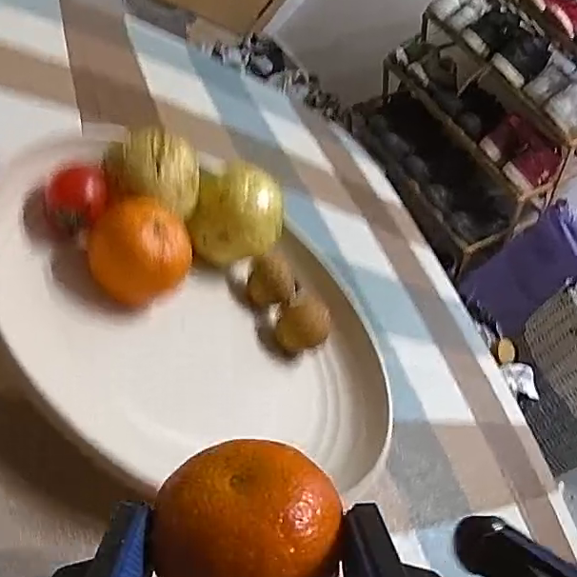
**If the red tomato at (74, 191) gets towed away from the middle of the image, which side goes last, right or left?**
right

**Suppose two copies of the small orange at (138, 243) slid sideways at the same speed in opposite directions. Which way, left or right, is the one that exits the photo first going?**
left

**Splitting the photo down the middle, which half would be safe to throw away if the small orange at (138, 243) is needed, left or right?**
right

